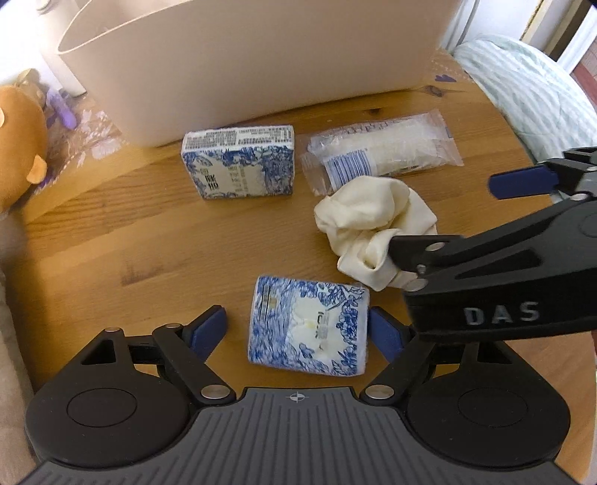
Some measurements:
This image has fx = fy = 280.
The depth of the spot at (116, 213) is 6.8 inches.
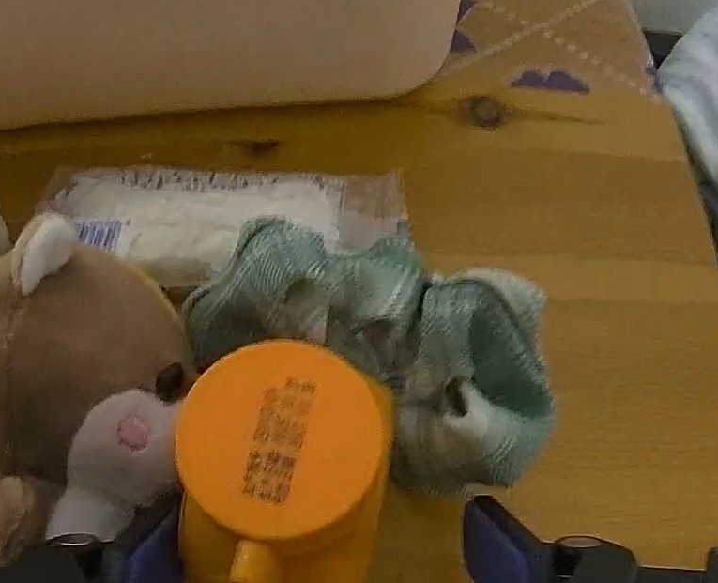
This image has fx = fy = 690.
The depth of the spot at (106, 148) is 9.7 inches.
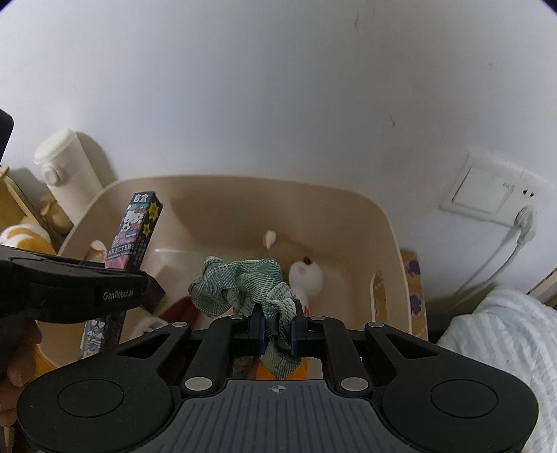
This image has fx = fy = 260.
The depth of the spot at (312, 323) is 3.6 inches.
